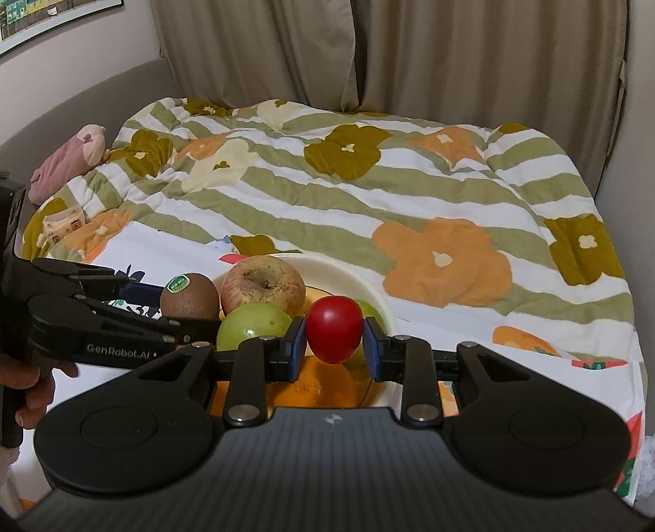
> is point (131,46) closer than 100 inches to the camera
yes
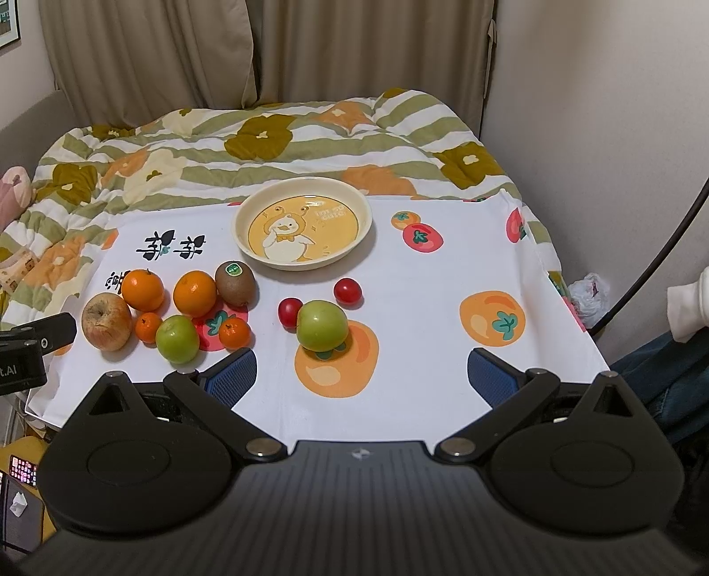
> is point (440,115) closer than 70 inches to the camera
yes
